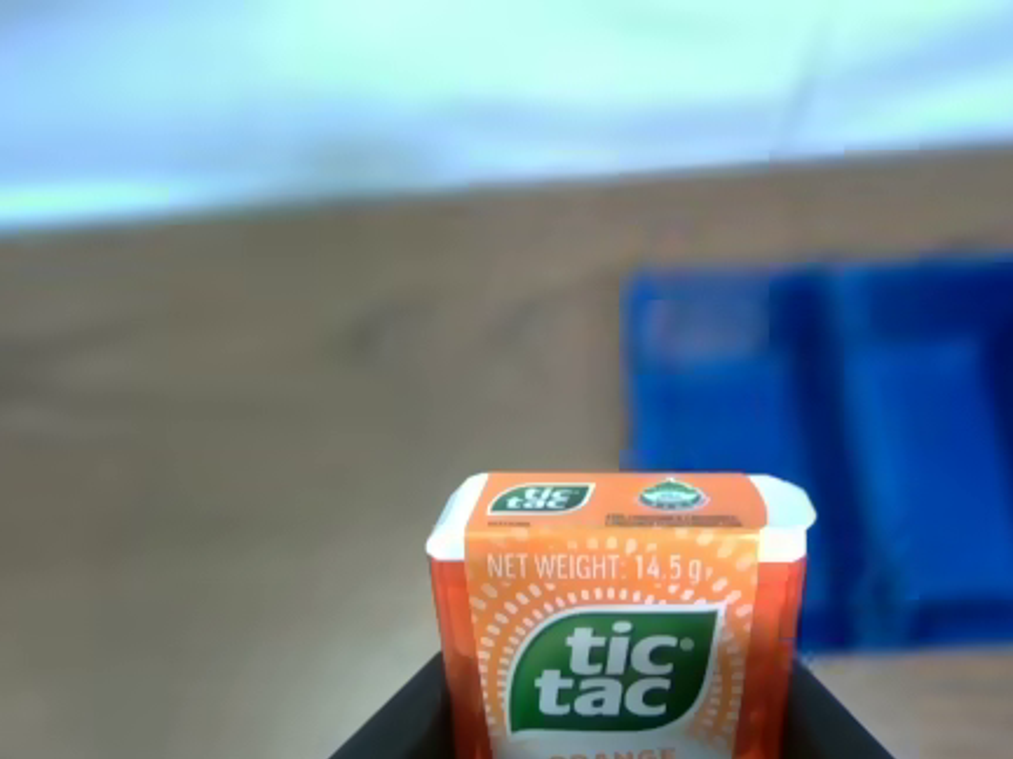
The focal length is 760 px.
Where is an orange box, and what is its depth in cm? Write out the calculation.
Position in the image: (615, 577)
Opposite edges: (446, 658), (791, 658)
Size in the image = 791 − 446 = 345 px
Physical size ≈ 3.6 cm
Depth = focal length × physical size / size in the image = 760 × 3.6 / 345 = 7.9 cm
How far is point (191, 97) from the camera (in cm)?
36.1
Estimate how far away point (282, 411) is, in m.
0.42
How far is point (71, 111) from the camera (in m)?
0.37
